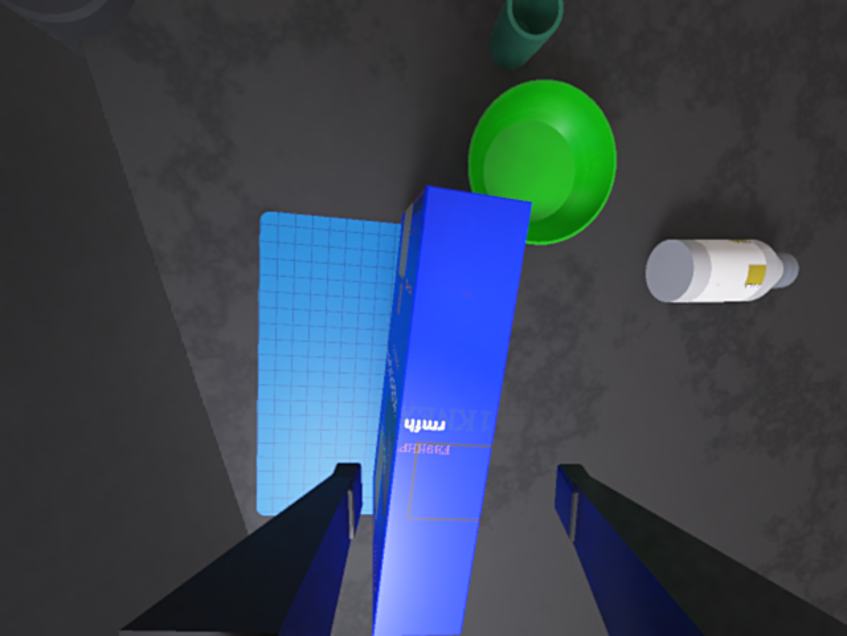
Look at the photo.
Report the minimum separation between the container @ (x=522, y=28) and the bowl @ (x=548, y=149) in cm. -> 2.0
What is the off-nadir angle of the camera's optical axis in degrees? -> 13
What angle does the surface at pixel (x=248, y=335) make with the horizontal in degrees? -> 0
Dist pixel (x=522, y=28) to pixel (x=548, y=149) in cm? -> 8.8
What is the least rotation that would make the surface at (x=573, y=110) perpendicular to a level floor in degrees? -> 34
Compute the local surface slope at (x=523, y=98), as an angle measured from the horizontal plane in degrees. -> 57
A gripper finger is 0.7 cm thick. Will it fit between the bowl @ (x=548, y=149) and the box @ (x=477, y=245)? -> Yes.
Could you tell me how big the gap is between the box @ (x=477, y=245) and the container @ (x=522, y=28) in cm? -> 11.9
